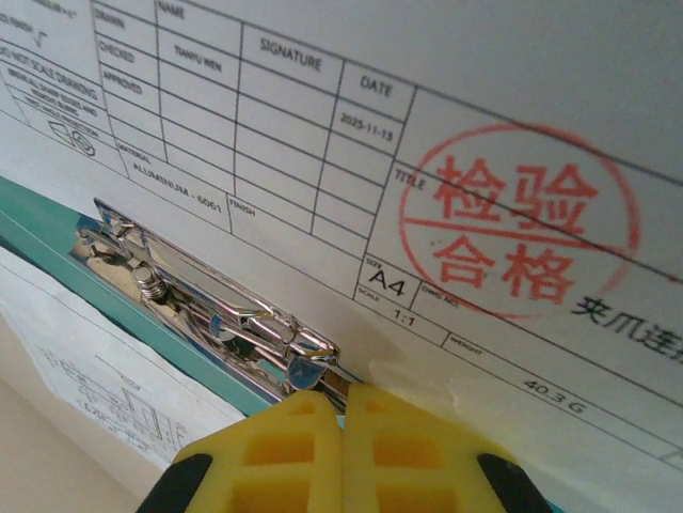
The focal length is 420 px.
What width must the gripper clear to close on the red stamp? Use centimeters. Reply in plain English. Something like 2.6 centimeters.
